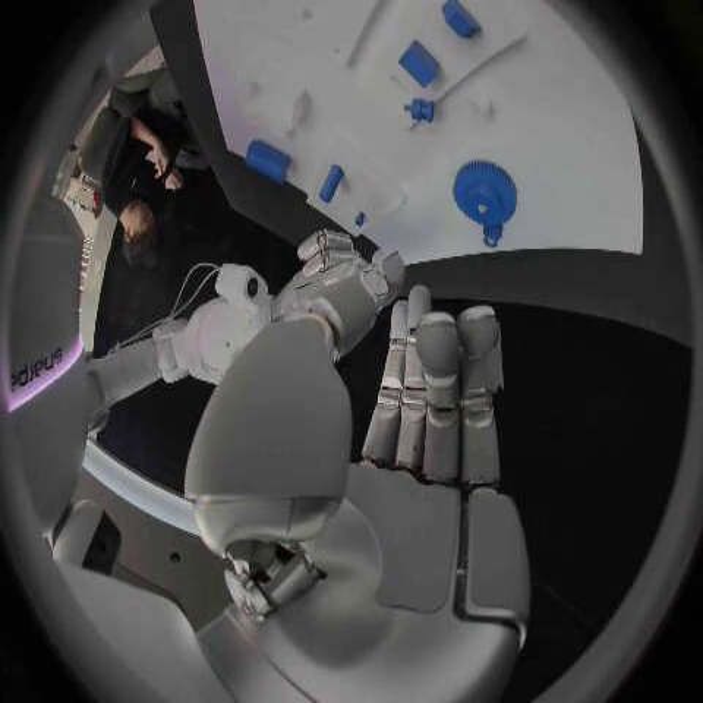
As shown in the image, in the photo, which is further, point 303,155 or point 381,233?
point 381,233

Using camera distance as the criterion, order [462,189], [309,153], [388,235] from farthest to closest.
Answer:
[388,235] > [309,153] > [462,189]

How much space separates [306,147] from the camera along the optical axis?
19.8cm

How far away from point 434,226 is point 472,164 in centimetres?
11.2

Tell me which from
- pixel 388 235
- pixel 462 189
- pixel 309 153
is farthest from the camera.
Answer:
pixel 388 235

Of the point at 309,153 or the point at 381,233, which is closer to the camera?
the point at 309,153

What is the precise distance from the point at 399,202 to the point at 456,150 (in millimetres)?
98

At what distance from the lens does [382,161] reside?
17.7cm

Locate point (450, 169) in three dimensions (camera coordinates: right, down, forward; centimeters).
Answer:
(9.2, -13.9, 14.4)

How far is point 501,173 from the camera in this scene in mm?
110

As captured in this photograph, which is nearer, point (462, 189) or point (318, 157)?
point (462, 189)

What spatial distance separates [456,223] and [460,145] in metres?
0.096

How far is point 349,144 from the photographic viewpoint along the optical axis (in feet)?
0.566

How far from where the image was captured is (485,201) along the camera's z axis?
130 mm

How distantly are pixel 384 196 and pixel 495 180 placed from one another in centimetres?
13.8

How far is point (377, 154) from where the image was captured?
0.171 metres

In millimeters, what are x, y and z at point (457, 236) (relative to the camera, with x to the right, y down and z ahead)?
(137, -122, 224)

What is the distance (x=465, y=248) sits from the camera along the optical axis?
0.235 metres

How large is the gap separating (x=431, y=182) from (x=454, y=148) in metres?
0.049

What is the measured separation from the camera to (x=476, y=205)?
0.143 meters

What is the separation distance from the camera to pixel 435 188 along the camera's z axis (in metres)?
0.176

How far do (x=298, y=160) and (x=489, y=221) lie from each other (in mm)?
256

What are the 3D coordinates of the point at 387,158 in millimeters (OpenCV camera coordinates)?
(36, -165, 171)
